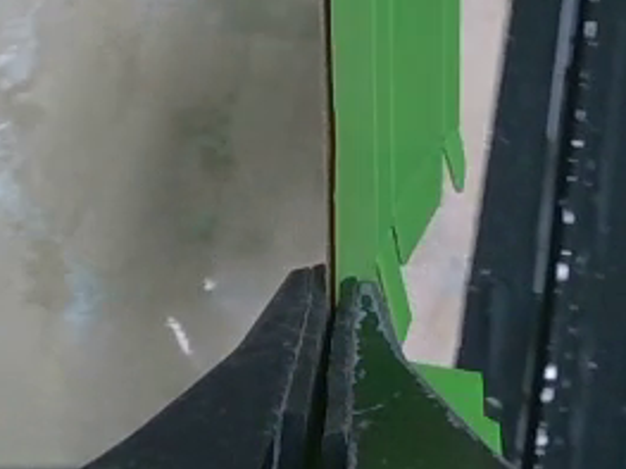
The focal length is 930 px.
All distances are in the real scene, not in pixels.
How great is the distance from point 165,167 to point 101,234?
0.104ft

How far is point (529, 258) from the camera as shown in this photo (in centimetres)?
38.0

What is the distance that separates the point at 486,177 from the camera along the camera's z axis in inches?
14.85

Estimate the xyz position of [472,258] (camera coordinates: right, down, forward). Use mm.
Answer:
(64, 9, 368)

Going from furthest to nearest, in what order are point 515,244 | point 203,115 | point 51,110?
1. point 515,244
2. point 203,115
3. point 51,110

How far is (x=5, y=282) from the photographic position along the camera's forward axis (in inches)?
11.66

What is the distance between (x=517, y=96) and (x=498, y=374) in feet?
0.385

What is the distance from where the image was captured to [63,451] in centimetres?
29.6

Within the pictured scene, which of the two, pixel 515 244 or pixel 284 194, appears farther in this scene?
pixel 515 244

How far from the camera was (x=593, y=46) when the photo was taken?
40.7 centimetres

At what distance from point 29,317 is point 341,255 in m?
0.190

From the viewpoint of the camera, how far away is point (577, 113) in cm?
39.6

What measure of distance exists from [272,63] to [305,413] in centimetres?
26.4

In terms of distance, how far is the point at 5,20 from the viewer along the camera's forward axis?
0.307 m

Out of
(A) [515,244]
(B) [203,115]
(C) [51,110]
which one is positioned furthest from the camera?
(A) [515,244]

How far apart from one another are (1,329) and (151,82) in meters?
0.095

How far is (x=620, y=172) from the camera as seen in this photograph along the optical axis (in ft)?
1.309

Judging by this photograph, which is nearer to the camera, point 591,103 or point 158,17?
point 158,17

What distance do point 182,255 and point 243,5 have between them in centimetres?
9.7

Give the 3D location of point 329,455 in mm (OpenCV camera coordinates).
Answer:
(2, 19, 81)

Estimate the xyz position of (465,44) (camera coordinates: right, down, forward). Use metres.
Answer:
(0.064, -0.080, 0.381)

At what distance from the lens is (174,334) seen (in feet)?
1.034

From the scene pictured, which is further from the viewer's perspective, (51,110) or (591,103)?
(591,103)
